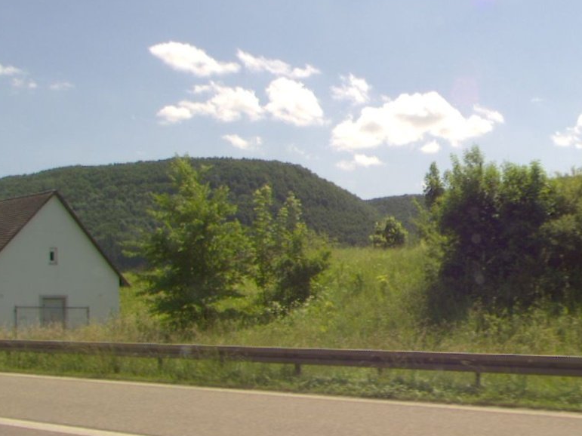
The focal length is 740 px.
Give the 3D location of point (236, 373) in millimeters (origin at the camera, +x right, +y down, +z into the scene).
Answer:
(-1075, 3030, 15129)

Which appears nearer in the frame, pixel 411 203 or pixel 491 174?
pixel 491 174

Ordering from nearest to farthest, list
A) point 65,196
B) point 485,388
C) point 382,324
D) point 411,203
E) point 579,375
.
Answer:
point 579,375
point 485,388
point 382,324
point 411,203
point 65,196

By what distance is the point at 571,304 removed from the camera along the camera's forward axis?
621 inches

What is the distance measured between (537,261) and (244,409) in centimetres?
897

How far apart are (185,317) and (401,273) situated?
810cm

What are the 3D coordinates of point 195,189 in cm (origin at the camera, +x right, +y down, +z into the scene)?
(-301, -84, 2512)

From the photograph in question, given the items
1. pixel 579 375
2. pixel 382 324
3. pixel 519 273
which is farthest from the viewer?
pixel 382 324

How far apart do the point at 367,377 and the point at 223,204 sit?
11.9m

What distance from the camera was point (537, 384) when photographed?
1129cm

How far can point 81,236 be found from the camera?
38174 millimetres

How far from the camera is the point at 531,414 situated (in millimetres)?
10295

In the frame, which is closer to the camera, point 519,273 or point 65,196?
point 519,273

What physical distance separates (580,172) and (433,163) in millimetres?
15514

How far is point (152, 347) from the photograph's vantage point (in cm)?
1715

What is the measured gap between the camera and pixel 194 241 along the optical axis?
24197mm

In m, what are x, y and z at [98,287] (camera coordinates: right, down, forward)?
(-9.33, 3.40, 38.50)

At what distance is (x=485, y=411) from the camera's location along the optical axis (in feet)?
35.1

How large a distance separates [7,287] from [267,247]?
16072 mm

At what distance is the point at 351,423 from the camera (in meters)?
9.71

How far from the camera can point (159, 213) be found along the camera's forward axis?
990 inches

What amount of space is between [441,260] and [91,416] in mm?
11436

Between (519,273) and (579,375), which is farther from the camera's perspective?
(519,273)
